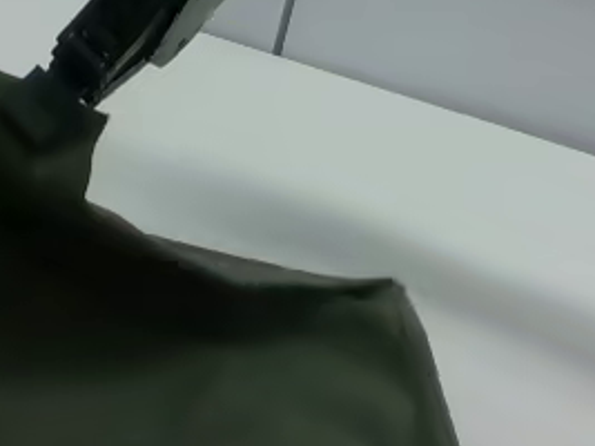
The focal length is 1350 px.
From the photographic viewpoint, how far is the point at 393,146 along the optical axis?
0.729m

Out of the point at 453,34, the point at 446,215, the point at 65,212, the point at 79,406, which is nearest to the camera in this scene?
the point at 79,406

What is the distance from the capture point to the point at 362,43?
2.728 ft

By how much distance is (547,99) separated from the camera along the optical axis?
0.814 m

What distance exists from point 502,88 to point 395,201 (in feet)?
0.639

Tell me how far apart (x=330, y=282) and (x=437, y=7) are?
32.9 centimetres

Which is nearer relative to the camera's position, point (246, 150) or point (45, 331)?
point (45, 331)

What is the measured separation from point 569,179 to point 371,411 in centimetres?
34.3

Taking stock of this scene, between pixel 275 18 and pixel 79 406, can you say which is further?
pixel 275 18

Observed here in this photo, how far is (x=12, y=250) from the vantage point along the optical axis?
48.7 centimetres

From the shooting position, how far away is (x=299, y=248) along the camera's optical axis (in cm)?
56.8

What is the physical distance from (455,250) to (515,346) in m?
0.087

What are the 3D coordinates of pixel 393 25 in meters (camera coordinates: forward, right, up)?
(0.823, 0.058, 0.119)

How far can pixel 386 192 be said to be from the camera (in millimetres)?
660

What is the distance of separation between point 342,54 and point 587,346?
33.1cm

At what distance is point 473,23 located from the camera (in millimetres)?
810

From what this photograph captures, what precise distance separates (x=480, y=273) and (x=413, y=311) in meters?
0.073

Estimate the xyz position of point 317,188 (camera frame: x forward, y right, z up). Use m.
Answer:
(0.642, 0.009, 0.016)

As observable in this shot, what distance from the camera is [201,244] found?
0.547m

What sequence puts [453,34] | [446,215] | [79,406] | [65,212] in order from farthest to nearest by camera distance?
[453,34]
[446,215]
[65,212]
[79,406]

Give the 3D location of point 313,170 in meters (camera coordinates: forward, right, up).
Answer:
(0.663, 0.008, 0.026)

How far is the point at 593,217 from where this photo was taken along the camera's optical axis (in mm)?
705

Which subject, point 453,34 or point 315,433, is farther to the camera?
point 453,34
